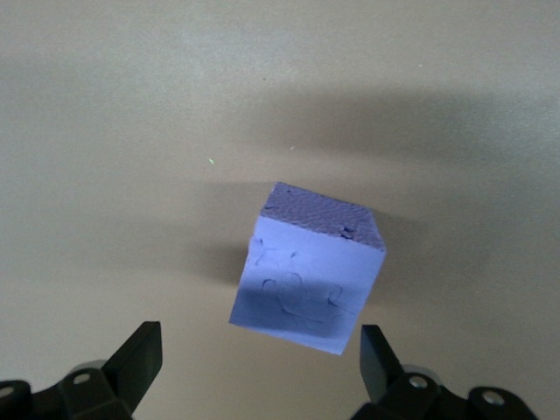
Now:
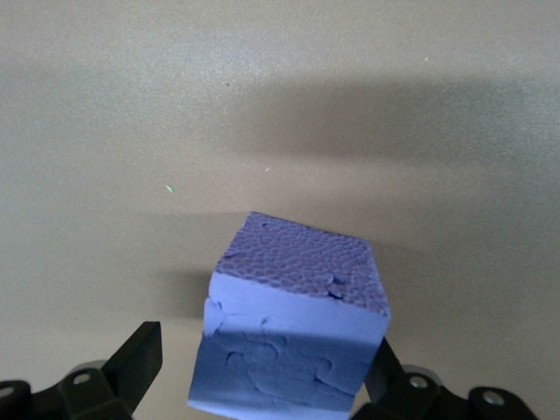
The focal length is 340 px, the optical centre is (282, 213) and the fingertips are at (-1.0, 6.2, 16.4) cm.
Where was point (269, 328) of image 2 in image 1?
[297, 260]
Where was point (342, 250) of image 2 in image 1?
[350, 212]
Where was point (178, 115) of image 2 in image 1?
[221, 101]
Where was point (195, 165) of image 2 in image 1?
[233, 143]
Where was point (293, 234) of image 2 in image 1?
[311, 199]
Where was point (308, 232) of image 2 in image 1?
[322, 198]
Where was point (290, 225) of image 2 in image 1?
[308, 193]
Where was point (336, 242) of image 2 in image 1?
[345, 207]
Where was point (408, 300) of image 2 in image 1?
[400, 258]
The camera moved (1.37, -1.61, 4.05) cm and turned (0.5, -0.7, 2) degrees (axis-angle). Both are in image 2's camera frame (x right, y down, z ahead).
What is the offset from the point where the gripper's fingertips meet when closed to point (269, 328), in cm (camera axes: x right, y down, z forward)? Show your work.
In image 1: (297, 260)
Lens distortion: small
Corrected for the turn = (297, 260) rotated by (-0.5, 0.7, -2) degrees = (303, 262)
Disparity in y = 262 - 328 = -66 px
Pixels from centre = 262 - 213 = 49 px
Depth = (focal length × move down - pixels from centre × move ahead) / disparity = (340 × (-1.61) - 49 × 4.05) / (-66) = (-547.4 - 198.45) / (-66) = -745.85 / (-66) = 11.3 cm
Right of the camera = (x - centre x) × depth / focal length = (269 - 282) × 11.3 / 340 = -0.4 cm
Down from the camera = (y - centre y) × depth / focal length = (328 - 213) × 11.3 / 340 = 3.8 cm
Offset = (right, down, depth) - fingertips = (-0.4, 3.8, 11.3) - (-1.0, 6.2, 16.4) = (0.6, -2.4, -5.1) cm
Would closing now pinch that exact spot? no
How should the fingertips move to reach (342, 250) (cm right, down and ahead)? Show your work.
In image 1: (350, 212)
Lens distortion: small
Corrected for the turn = (350, 212) rotated by (-0.5, 0.7, -2) degrees = (354, 213)
Disparity in y = 213 - 250 = -37 px
Pixels from centre = 213 - 213 = 0 px
Depth = (focal length × move down - pixels from centre × move ahead) / disparity = (340 × (-1.61) - 0 × 4.05) / (-37) = (-547.4 - 0) / (-37) = -547.4 / (-37) = 14.8 cm
Right of the camera = (x - centre x) × depth / focal length = (342 - 282) × 14.8 / 340 = 2.6 cm
Down from the camera = (y - centre y) × depth / focal length = (250 - 213) × 14.8 / 340 = 1.6 cm
Offset = (right, down, depth) - fingertips = (2.6, 1.6, 14.8) - (-1.0, 6.2, 16.4) = (3.6, -4.6, -1.6) cm
Would closing now pinch that exact spot? no
